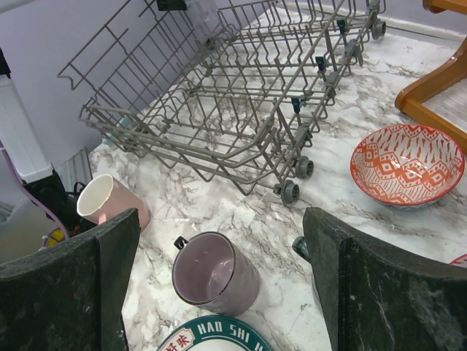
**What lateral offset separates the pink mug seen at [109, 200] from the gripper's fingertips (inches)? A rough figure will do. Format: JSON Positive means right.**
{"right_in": -8}

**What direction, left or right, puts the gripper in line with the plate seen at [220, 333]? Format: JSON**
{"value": "left"}

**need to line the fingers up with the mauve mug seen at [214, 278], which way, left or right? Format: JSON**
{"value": "left"}

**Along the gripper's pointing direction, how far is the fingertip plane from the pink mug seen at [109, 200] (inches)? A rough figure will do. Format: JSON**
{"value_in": 8}

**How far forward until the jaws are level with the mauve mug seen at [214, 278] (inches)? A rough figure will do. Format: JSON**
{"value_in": 3}

